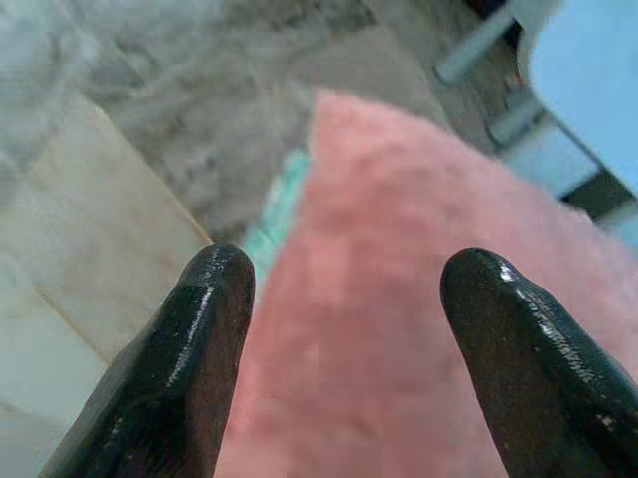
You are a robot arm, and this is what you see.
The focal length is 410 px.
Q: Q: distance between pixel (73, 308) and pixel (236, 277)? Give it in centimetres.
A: 51.1 cm
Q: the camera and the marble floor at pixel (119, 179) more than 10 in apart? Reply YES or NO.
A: YES
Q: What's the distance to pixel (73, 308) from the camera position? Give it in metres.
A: 0.500 m
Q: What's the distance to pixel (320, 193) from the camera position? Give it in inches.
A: 8.1 in
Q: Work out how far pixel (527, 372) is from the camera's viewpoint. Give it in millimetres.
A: 67 mm
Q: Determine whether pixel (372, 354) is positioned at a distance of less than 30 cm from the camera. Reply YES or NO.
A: YES
